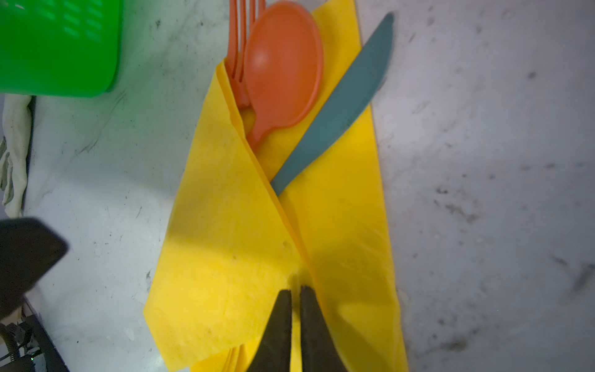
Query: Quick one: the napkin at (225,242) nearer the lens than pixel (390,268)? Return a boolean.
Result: false
